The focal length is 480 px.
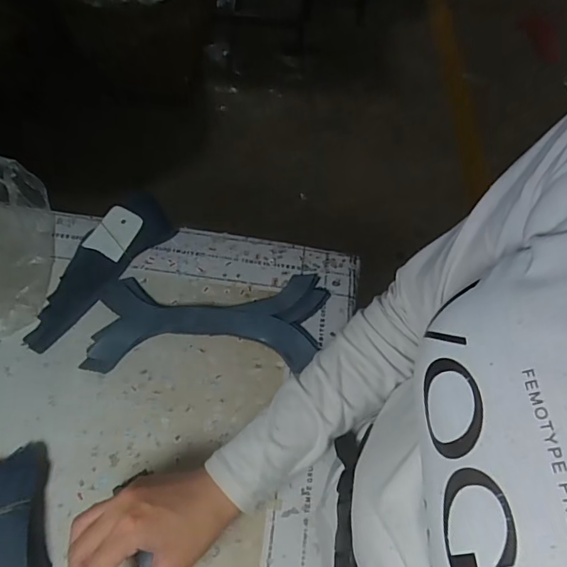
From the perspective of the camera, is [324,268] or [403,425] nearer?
[403,425]

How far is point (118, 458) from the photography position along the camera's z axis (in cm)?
46.5

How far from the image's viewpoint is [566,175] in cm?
22.2

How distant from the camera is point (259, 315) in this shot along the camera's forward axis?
0.534 meters

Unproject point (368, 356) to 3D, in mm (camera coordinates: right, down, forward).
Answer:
(70, 60, 392)

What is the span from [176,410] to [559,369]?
39.2cm

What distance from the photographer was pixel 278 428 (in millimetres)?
373

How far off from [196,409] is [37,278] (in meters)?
0.239

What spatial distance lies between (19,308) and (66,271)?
65 millimetres

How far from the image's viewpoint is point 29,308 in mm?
529

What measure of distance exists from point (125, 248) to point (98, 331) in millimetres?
104

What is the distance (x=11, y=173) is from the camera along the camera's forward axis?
23.06 inches

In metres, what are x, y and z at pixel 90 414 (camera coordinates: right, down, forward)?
(-0.198, 0.135, 0.488)

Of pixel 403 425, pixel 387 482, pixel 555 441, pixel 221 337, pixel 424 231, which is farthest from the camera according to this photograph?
pixel 424 231

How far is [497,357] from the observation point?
0.670ft

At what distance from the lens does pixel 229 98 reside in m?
2.106

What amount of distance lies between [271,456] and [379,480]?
0.291 feet

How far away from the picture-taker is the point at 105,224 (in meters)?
0.582

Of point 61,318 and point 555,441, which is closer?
point 555,441

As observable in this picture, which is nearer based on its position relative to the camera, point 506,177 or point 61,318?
point 506,177

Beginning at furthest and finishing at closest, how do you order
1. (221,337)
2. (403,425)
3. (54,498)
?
(221,337) → (54,498) → (403,425)

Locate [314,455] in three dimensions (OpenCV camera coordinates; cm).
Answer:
(2.5, 13.9, 38.6)

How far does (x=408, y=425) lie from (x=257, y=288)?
0.290 meters
